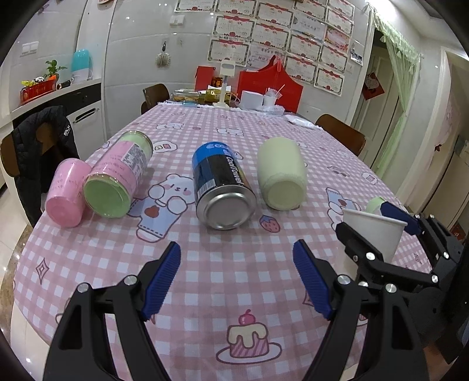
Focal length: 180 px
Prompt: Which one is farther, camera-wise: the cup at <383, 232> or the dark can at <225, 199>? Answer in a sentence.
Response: Between the cup at <383, 232> and the dark can at <225, 199>, the one lying at greater depth is the dark can.

